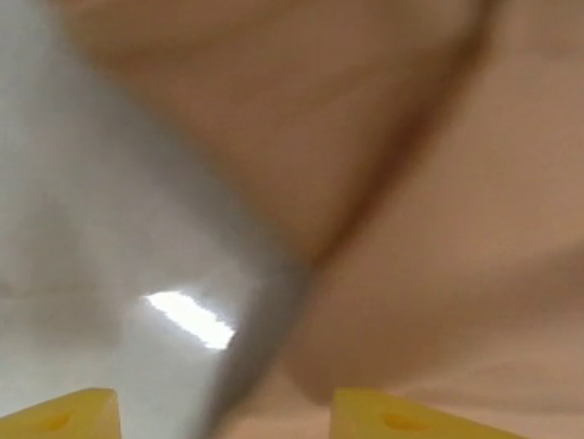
Please compare the spot at <78, 95> and the spot at <358, 286> and say which is nearer to the camera.
(1) the spot at <358, 286>
(2) the spot at <78, 95>
Answer: 2
Give me the depth of the tan cloth seen at <490, 114>.
(1) 164 mm
(2) 102 mm
Answer: 2
I want to know how far the spot at <371, 80> is from the camera.
(1) 46 mm
(2) 96 mm
(3) 197 mm
(4) 405 mm
Answer: 2
Distance of the spot at <69, 187> from the lens?
(1) 93 mm
(2) 46 mm
(3) 187 mm
Answer: 1
Next, the distance between the tan cloth seen at <490, 114> and the spot at <69, 187>.
(1) 66 mm
(2) 31 mm
Answer: 1
Does the spot at <129, 226> sit beyond the 60 mm mark from the camera?
(1) No
(2) Yes
Answer: 2
